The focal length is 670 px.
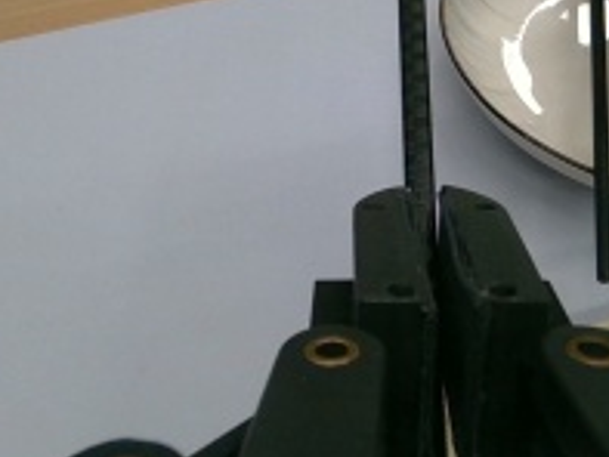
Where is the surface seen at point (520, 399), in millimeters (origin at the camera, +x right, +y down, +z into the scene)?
(25, 20, 76)

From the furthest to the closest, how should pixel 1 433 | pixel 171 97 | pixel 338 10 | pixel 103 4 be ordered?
1. pixel 103 4
2. pixel 338 10
3. pixel 171 97
4. pixel 1 433

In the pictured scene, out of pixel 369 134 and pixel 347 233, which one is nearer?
pixel 347 233

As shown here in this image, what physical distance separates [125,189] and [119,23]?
0.340 feet

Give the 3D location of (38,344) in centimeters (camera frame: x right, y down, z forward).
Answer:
(-8.5, 3.7, 22.5)

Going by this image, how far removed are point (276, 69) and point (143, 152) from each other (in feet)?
0.219

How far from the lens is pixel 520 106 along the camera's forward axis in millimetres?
248

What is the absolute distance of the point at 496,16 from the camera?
0.900ft

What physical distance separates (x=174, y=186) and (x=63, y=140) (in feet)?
0.186

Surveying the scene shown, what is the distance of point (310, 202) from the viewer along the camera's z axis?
24.6cm

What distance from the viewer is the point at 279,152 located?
261 millimetres

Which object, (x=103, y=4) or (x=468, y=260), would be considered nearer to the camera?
(x=468, y=260)

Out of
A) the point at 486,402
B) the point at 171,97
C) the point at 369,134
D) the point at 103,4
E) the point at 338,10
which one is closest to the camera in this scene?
the point at 486,402

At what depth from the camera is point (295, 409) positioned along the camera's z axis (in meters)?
0.063

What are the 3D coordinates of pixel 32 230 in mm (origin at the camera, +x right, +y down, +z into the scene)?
(-99, 0, 254)

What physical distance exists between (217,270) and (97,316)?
42 millimetres

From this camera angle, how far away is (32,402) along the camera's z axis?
214 millimetres

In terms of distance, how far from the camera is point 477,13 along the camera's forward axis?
0.885 ft

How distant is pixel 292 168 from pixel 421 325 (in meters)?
0.183

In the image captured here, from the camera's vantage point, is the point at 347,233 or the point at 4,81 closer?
the point at 347,233

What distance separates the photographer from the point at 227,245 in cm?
23.9

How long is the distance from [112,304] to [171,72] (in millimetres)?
114

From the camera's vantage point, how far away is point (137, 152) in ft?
0.886
